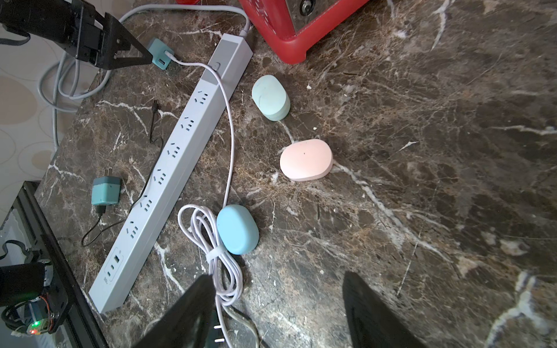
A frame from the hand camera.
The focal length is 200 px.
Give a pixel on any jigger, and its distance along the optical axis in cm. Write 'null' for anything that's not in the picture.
null
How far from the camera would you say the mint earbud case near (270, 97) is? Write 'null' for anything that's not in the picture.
around 25.0 cm
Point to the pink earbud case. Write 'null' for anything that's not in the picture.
(306, 161)
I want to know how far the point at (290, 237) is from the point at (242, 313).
around 10.4 cm
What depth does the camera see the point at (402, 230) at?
around 19.1 cm
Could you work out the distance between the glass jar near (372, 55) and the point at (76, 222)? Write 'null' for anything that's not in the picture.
null
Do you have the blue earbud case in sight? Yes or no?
yes
